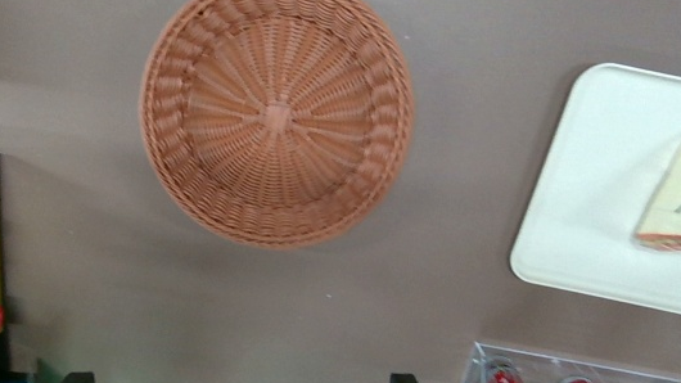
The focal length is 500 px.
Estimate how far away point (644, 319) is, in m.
0.634
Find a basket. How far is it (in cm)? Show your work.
Pixel: (275, 98)
Edge pixels: (140, 109), (411, 109)
Size in pixels = 411 − 140 = 271 px
Real size ≈ 29.1 cm
Distance from the camera = focal length × real size ÷ size in pixels = 500 × 29.1 ÷ 271 = 53.7 cm
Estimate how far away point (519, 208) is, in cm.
60.3
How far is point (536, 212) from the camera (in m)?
0.600
